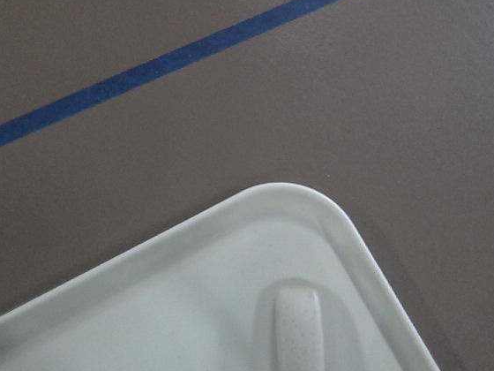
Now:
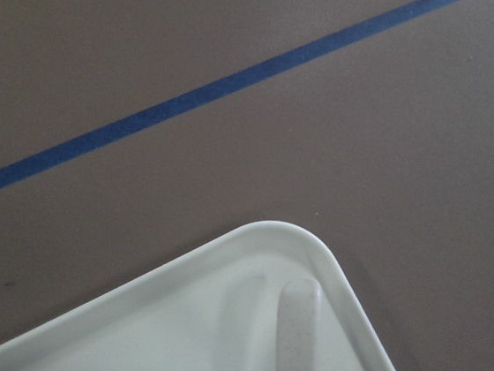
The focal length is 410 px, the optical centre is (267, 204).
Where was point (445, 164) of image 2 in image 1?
[467, 119]
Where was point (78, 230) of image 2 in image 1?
[65, 199]
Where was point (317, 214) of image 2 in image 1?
[328, 175]
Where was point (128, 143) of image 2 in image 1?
[118, 103]
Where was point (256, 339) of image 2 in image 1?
[266, 313]
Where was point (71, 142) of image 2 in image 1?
[55, 104]
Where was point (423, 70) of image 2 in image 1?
[440, 18]
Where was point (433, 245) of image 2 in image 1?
[457, 206]
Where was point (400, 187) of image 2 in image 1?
[418, 145]
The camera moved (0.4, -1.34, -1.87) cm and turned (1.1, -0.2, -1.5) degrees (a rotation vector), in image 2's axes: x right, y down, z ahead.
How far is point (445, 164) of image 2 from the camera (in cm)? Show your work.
In image 1: (467, 119)
Lens distortion: small
Without the rotation = (467, 119) rotated by (-1.1, 0.2, 1.5) degrees = (470, 132)
Disparity in y = 132 − 164 = -32 px
Pixels from centre = 132 − 204 = -72 px
Depth = (focal length × move down − pixels from centre × move ahead) ÷ disparity = (410 × (-1.34) − (-72) × (-1.87)) ÷ (-32) = (-549.4 − 134.64) ÷ (-32) = -684.04 ÷ (-32) = 21.4 cm
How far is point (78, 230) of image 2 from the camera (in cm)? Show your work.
In image 1: (65, 199)
Lens distortion: small
Without the rotation = (65, 199) rotated by (-1.1, 0.2, 1.5) degrees = (67, 202)
Disparity in y = 202 − 230 = -28 px
Pixels from centre = 202 − 204 = -2 px
Depth = (focal length × move down − pixels from centre × move ahead) ÷ disparity = (410 × (-1.34) − (-2) × (-1.87)) ÷ (-28) = (-549.4 − 3.74) ÷ (-28) = -553.14 ÷ (-28) = 19.8 cm
